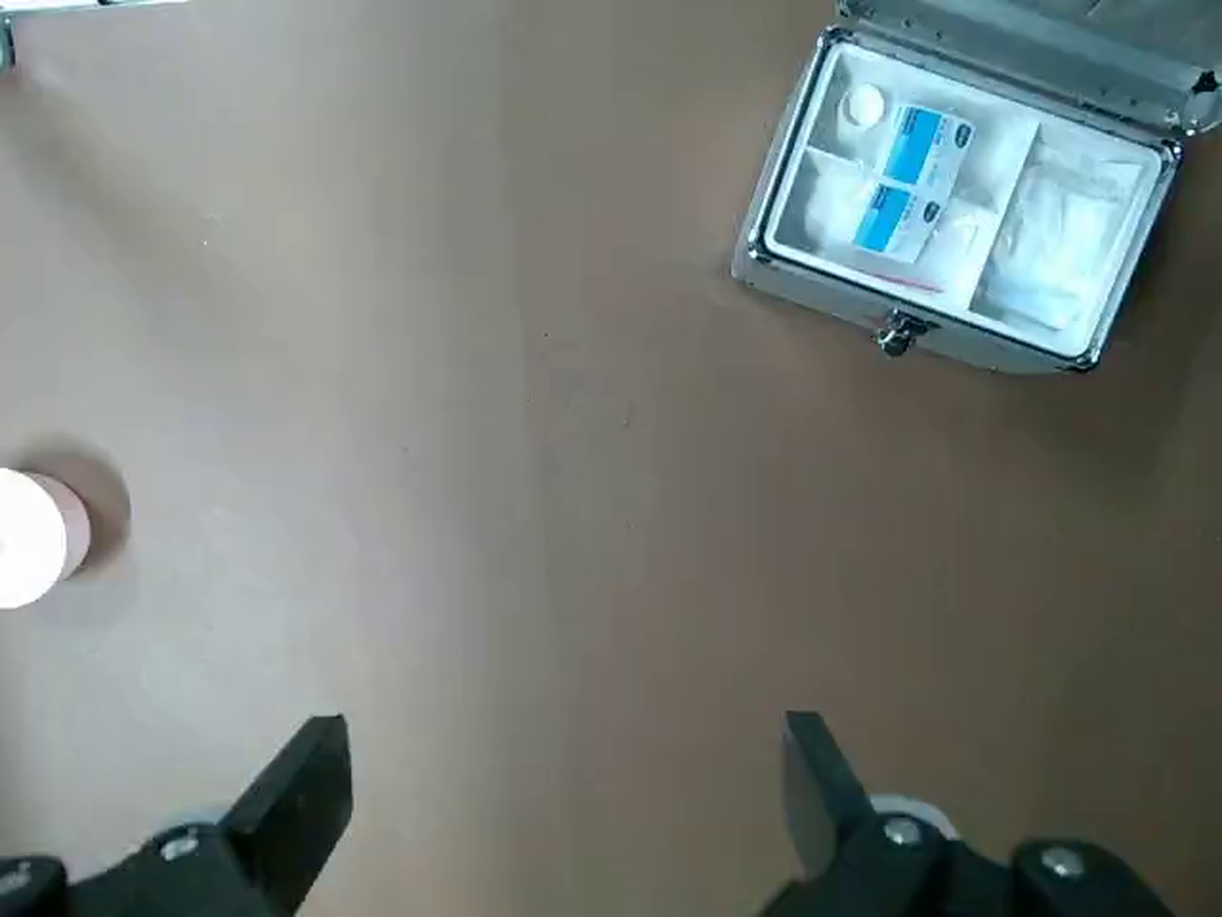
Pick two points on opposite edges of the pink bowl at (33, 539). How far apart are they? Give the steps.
Physical span: about 9.9 cm
Edge pixels: (45, 476), (45, 593)
Apparent span = 593 - 476 = 117 px
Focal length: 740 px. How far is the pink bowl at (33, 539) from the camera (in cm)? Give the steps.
Distance = focal length * physical span / apparent span = 740 * 9.9 / 117 = 62.6 cm
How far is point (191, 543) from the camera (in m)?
0.65
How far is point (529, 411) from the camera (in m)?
0.62
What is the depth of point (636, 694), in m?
0.65
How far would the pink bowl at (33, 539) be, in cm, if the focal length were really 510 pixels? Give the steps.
Distance = focal length * physical span / apparent span = 510 * 9.9 / 117 = 43.2 cm
